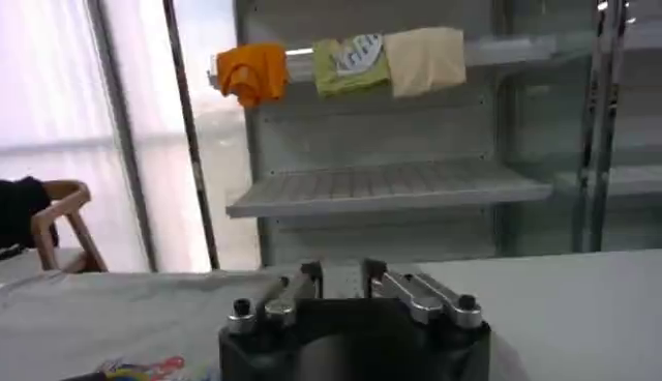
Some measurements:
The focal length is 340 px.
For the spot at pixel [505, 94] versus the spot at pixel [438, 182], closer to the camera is the spot at pixel [438, 182].
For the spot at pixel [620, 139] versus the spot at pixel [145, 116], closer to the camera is the spot at pixel [620, 139].
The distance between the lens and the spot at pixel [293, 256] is 1.39 metres.
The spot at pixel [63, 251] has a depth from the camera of 1.50 metres.
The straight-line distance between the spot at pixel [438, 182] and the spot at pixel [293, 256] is 0.67 metres.
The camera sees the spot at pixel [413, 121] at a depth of 1.27 metres.
